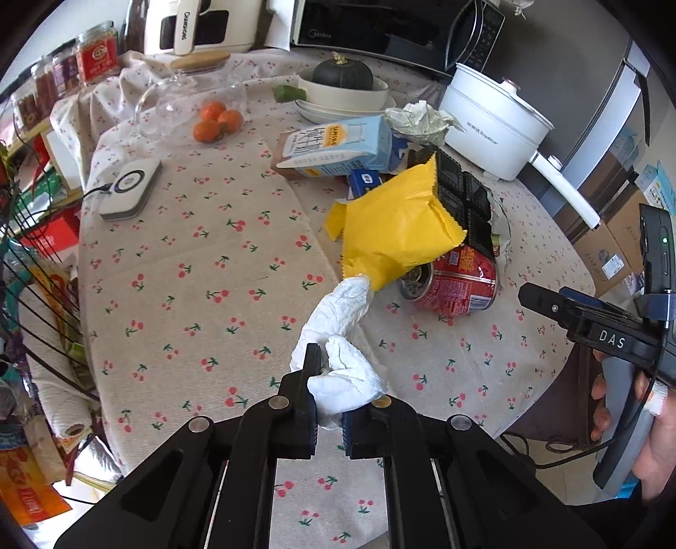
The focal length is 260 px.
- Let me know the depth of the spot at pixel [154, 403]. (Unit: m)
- about 0.141m
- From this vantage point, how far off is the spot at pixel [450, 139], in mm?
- about 404mm
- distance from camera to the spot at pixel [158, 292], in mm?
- about 183mm
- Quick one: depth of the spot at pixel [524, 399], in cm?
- about 18.4cm
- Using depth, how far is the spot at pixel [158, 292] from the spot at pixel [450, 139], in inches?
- about 20.5in
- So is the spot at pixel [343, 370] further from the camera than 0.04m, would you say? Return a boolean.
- true
